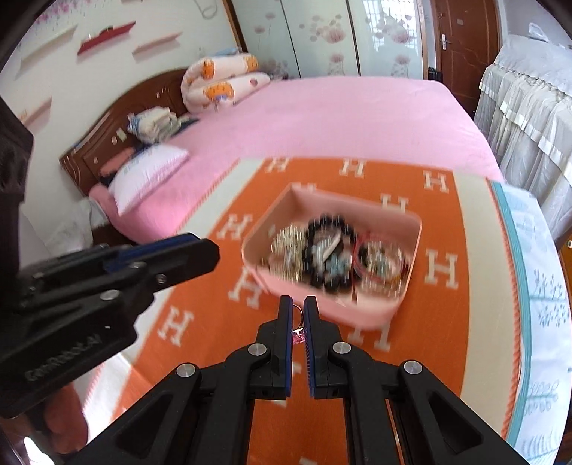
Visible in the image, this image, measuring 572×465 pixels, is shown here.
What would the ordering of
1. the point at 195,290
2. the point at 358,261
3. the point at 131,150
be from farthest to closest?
the point at 131,150, the point at 195,290, the point at 358,261

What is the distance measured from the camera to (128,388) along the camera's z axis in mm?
228

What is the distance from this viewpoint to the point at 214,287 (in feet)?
1.062

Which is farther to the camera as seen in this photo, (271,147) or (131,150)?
(131,150)

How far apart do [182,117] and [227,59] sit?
2.365ft

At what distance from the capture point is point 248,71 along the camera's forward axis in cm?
195.0

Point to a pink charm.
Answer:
(299, 333)

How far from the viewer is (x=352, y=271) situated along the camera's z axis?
0.268 metres

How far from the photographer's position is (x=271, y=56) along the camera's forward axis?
2570 mm

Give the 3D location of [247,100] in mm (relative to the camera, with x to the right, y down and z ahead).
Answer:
(-344, -1154, 1766)

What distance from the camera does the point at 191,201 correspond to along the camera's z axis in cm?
78.9

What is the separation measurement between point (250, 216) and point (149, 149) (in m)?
1.013

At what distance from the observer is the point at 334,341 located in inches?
3.23

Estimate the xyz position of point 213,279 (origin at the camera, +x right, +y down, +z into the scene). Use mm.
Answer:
(-110, 71, 334)

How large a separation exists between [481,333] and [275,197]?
403mm

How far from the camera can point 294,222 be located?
0.364 m

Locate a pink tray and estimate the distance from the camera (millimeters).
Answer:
(364, 313), 203 millimeters

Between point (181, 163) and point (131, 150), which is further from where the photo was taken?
point (131, 150)

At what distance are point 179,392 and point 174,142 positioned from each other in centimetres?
177.3
